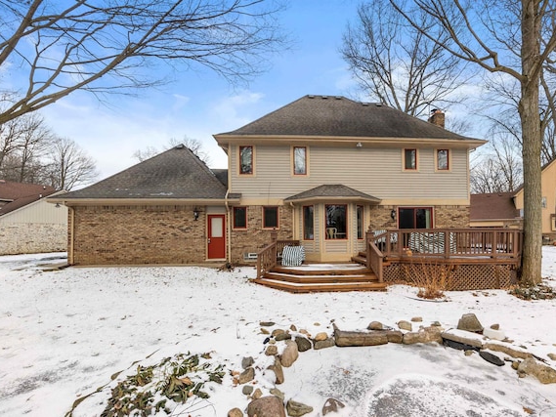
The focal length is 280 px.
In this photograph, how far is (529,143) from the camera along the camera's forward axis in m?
7.48

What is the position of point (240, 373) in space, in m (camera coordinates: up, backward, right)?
(-2.02, -3.43, -0.45)

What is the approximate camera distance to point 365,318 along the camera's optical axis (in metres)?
5.01

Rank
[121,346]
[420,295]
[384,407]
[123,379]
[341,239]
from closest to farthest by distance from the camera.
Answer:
[384,407], [123,379], [121,346], [420,295], [341,239]

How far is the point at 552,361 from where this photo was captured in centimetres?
349

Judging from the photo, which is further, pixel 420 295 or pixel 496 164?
pixel 496 164

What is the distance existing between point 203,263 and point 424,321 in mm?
8601

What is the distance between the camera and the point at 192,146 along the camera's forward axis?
3563 centimetres

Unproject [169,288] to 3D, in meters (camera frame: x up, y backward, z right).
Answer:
(-2.26, -8.00, -3.06)

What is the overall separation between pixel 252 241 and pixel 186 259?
110 inches

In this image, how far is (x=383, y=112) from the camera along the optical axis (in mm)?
13264

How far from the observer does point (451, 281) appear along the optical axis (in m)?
7.62

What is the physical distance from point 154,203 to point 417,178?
424 inches

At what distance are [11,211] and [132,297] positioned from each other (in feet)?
55.6

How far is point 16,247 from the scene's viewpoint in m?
18.1

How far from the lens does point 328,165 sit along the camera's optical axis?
37.5 feet

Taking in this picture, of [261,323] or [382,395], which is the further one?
[261,323]

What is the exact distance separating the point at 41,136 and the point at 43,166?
12.7ft

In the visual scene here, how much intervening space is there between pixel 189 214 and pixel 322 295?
680 cm

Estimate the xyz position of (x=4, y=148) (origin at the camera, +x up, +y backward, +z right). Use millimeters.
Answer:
(5409, -25903, -24648)

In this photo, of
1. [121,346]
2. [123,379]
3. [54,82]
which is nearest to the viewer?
[123,379]

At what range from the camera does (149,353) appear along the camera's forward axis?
421 cm

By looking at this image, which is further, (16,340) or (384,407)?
(16,340)
